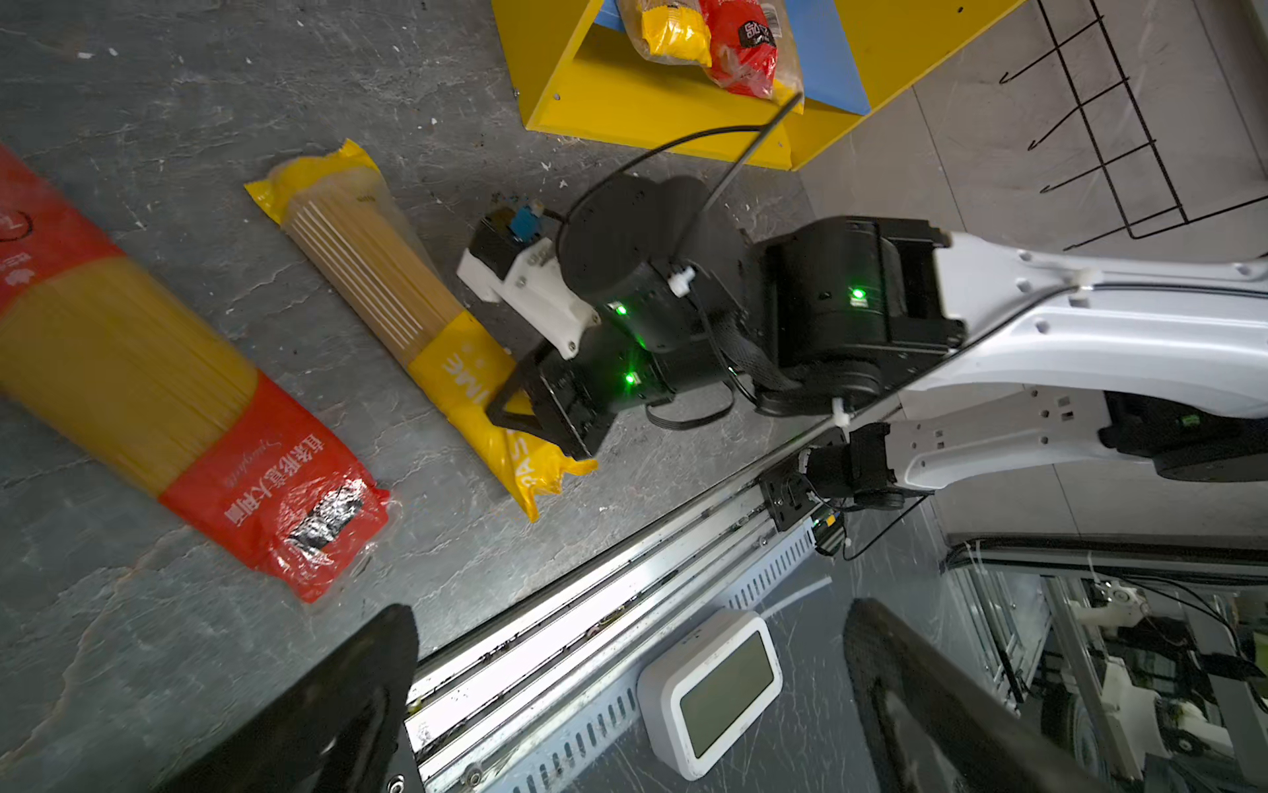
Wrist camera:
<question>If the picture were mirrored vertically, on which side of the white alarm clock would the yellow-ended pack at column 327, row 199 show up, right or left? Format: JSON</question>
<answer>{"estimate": "left"}</answer>
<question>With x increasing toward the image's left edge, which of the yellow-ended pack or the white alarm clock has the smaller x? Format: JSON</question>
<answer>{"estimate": "the white alarm clock"}</answer>
